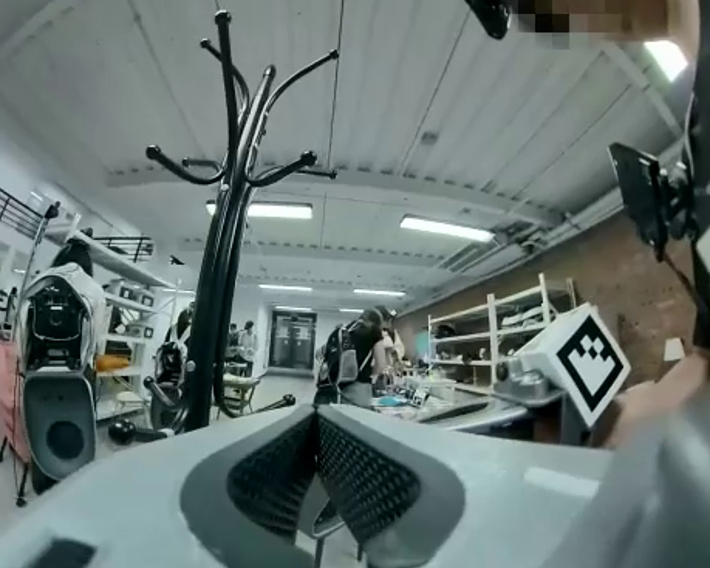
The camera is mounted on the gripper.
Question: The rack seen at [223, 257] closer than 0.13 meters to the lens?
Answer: no

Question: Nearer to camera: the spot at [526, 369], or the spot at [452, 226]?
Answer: spot at [526, 369]

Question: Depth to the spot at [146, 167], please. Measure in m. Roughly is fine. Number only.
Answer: 1.8

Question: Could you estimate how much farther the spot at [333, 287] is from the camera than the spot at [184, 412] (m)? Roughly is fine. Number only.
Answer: 4.4

